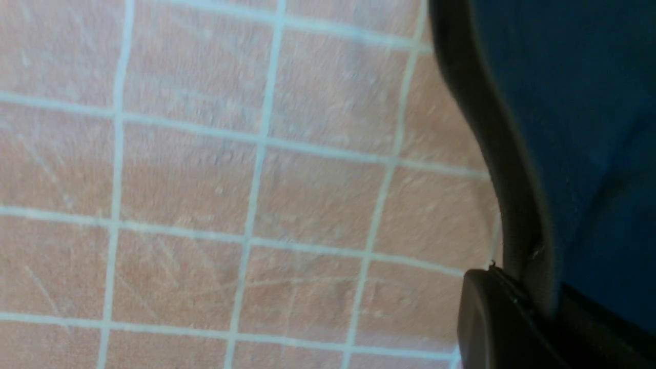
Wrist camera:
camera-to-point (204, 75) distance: 0.16 m.
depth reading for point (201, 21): 0.16 m.
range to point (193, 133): 0.17 m.
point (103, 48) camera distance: 0.16 m.
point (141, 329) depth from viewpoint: 0.18 m.
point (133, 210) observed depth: 0.17 m.
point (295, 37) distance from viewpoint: 0.16 m.
